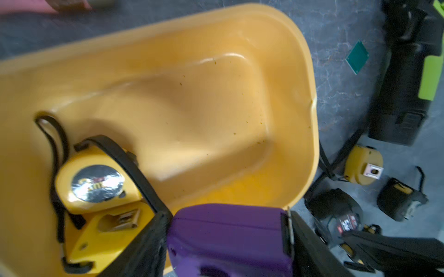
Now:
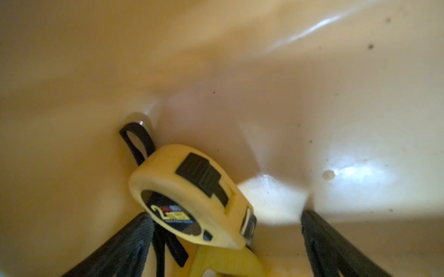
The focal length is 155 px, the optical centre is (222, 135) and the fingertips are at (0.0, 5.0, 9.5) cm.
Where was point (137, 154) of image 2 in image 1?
[48, 137]
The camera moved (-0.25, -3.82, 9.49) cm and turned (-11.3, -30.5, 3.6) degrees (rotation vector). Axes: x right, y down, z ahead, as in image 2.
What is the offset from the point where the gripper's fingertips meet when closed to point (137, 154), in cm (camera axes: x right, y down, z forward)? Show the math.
Match in image 1: (48, 137)
Lens distortion: small
With the camera's turn undone = (48, 137) rotated by (11.3, 30.5, -3.6) degrees = (171, 115)
Shift in y = 115 − 154 = -39 px
Pixels from centre = 115 − 135 = -20 px
Depth = (focal length × move down − pixels from centre × move ahead) / shift = (155 × (-3.82) − (-20) × 9.49) / (-39) = (-592.1 − (-189.8)) / (-39) = -402.3 / (-39) = 10.3 cm
Right of the camera = (x − centre x) × depth / focal length = (137 − 222) × 10.3 / 155 = -5.6 cm
Down from the camera = (y − centre y) × depth / focal length = (154 − 135) × 10.3 / 155 = 1.3 cm
Offset = (right, down, depth) − fingertips = (-5.6, 1.3, 10.3) − (0.0, 5.0, 9.5) = (-5.6, -3.7, 0.8) cm
Between the fingers? no
